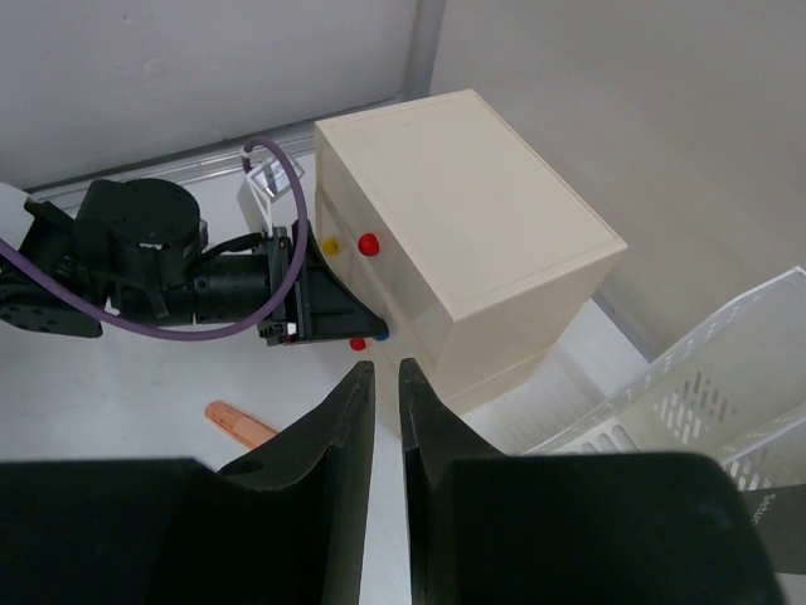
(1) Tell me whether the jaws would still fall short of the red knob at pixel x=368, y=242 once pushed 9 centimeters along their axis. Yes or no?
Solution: Yes.
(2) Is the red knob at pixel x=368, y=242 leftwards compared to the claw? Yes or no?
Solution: Yes.
